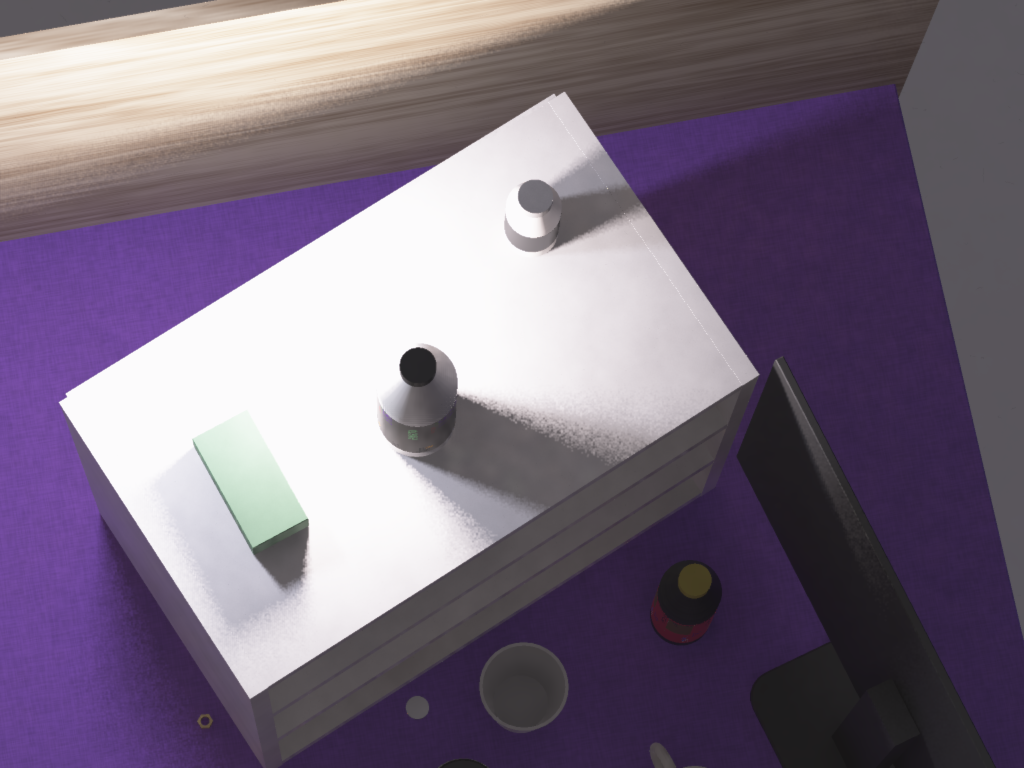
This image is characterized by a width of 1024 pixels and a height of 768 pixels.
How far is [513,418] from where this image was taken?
10.323ft

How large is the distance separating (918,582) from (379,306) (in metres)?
0.70

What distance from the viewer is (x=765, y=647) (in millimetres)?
3556

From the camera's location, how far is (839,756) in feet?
11.56

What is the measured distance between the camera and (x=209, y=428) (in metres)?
3.14

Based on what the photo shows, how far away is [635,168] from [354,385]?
61.9cm

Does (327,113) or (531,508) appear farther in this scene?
(327,113)

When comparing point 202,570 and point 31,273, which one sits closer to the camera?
point 202,570

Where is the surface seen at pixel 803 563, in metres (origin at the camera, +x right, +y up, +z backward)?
(0.270, -0.166, -3.428)

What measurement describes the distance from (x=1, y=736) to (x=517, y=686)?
49.3 cm

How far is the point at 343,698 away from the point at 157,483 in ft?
1.18

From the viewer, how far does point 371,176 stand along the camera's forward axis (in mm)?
3659

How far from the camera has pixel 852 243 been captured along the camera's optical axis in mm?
3658

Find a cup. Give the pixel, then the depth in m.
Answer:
(523, 687), 3.535 m

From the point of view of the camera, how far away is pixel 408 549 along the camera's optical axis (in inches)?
122.68

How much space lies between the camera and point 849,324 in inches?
143.21

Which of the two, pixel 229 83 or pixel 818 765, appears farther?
pixel 818 765

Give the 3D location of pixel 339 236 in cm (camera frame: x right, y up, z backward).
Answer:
(-14.8, 12.7, -318.1)
